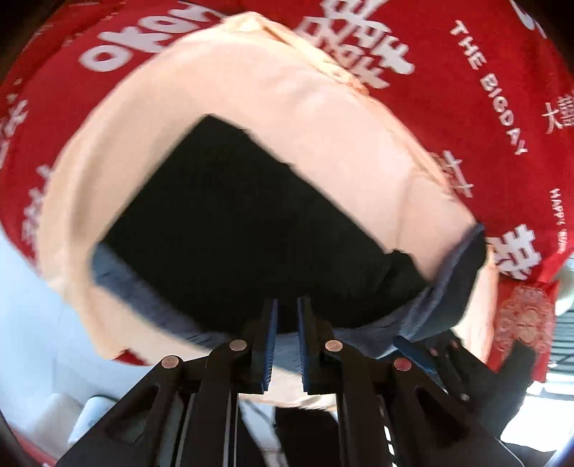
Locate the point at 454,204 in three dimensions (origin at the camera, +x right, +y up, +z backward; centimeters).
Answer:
(42.1, 10.3, -43.4)

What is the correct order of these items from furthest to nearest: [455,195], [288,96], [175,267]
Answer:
1. [455,195]
2. [288,96]
3. [175,267]

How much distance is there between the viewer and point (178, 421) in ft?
0.151

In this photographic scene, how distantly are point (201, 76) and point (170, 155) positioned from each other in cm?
13.3

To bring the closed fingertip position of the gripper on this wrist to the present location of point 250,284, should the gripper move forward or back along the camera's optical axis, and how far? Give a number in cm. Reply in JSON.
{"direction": "forward", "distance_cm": 5.5}

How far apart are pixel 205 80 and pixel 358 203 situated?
10.19 inches

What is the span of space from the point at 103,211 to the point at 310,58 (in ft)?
1.240

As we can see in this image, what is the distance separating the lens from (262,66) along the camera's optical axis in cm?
24.0

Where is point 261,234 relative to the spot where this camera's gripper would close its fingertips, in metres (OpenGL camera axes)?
(-0.022, 0.044, -0.058)

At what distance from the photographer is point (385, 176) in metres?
0.325

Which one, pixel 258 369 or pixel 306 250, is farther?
pixel 306 250

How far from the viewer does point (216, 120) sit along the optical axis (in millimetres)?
176

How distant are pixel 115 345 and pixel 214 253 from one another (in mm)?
186

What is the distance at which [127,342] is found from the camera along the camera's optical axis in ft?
0.612

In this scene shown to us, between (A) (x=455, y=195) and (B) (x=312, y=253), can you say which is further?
(A) (x=455, y=195)

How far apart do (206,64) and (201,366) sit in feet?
1.052

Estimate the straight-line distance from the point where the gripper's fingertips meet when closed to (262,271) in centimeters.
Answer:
6.4

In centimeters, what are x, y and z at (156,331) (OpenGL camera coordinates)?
(-13.1, -8.5, -18.1)

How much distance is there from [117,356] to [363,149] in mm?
455

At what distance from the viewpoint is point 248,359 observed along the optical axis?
0.075m

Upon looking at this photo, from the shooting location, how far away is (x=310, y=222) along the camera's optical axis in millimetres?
202

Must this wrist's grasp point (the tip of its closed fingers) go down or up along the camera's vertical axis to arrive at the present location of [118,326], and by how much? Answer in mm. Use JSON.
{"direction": "down", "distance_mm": 52}

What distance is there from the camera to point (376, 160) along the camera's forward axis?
321mm

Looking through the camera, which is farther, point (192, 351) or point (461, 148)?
point (461, 148)

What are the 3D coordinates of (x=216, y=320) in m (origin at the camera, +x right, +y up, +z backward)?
(-0.060, -0.064, -0.173)

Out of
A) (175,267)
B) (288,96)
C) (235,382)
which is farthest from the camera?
(288,96)

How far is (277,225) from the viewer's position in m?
0.192
